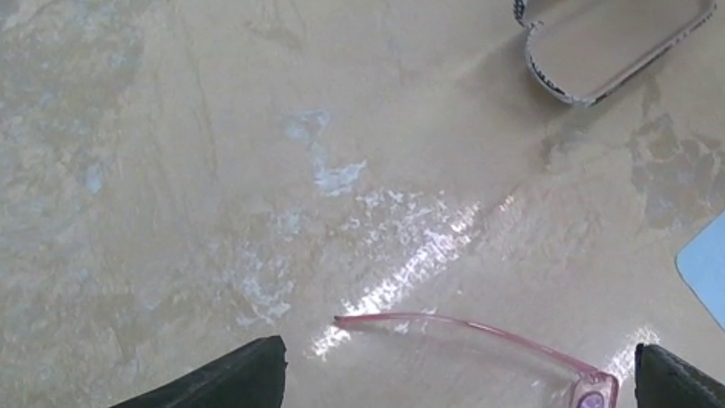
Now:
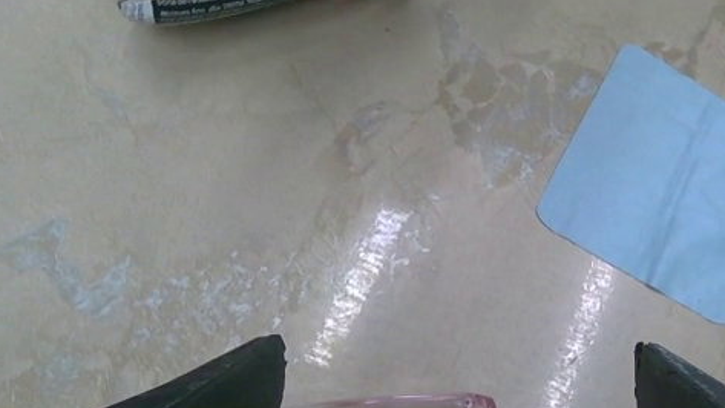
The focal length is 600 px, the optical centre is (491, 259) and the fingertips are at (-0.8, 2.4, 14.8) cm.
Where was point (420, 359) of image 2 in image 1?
[552, 333]
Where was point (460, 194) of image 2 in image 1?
[622, 220]
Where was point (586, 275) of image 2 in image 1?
[697, 324]
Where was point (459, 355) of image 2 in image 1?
[581, 342]
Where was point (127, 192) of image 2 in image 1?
[381, 114]
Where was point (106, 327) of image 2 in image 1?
[331, 205]
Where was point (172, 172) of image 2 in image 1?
[418, 113]
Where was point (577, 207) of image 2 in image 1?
[707, 268]
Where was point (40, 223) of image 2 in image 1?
[313, 110]
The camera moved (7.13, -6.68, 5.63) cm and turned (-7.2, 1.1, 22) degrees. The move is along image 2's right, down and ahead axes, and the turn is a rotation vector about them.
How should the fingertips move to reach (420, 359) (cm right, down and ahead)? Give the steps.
Match in image 1: (552, 333)
Lens distortion: small
With the camera's turn undone = (552, 333) rotated by (7.2, -1.1, -22) degrees = (549, 233)
Disparity in x = 549 - 420 = 129 px
Pixels from centre = 549 - 491 = 58 px
Depth = (focal length * move right - pixels from centre * move ahead) / disparity = (600 * 7.13 - 58 * 5.63) / 129 = (4278 - 326.54) / 129 = 3951.46 / 129 = 30.6 cm
Right of the camera = (x - centre x) * depth / focal length = (420 - 491) * 30.6 / 600 = -3.6 cm
Down from the camera = (y - centre y) * depth / focal length = (359 - 259) * 30.6 / 600 = 5.1 cm
From the fingertips = (right, down, depth) - fingertips = (-3.6, 5.1, 30.6) - (-0.8, 2.4, 14.8) = (-2.8, 2.7, 15.8) cm
Between the fingers? no
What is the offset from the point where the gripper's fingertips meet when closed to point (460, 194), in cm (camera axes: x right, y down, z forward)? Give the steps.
Match in image 1: (622, 220)
Lens distortion: small
With the camera's turn undone = (622, 220) rotated by (7.2, -1.1, -22) degrees = (574, 100)
Disparity in x = 574 - 460 = 114 px
Pixels from centre = 574 - 491 = 83 px
Depth = (focal length * move right - pixels from centre * move ahead) / disparity = (600 * 7.13 - 83 * 5.63) / 114 = (4278 - 467.29) / 114 = 3810.71 / 114 = 33.4 cm
Right of the camera = (x - centre x) * depth / focal length = (460 - 491) * 33.4 / 600 = -1.7 cm
Down from the camera = (y - centre y) * depth / focal length = (194 - 259) * 33.4 / 600 = -3.6 cm
From the fingertips = (right, down, depth) - fingertips = (-1.7, -3.6, 33.4) - (-0.8, 2.4, 14.8) = (-0.9, -6.0, 18.6) cm
Between the fingers? no
